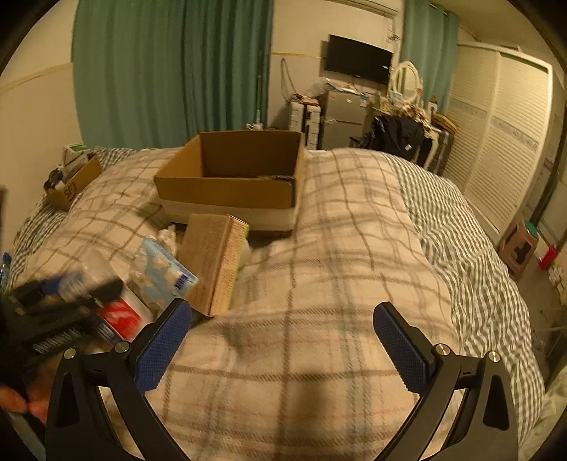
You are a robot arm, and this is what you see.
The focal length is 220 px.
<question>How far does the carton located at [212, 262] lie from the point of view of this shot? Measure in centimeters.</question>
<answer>It's about 21.0 cm away.</answer>
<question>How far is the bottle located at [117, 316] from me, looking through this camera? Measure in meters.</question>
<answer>It's about 0.140 m away.</answer>
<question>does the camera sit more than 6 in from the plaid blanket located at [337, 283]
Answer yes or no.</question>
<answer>Yes.</answer>
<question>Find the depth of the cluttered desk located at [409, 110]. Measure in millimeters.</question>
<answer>The cluttered desk located at [409, 110] sits about 1174 mm away.</answer>
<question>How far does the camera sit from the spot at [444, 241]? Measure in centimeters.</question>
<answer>The spot at [444, 241] sits about 35.9 cm away.</answer>
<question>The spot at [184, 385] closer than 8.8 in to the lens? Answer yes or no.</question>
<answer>Yes.</answer>
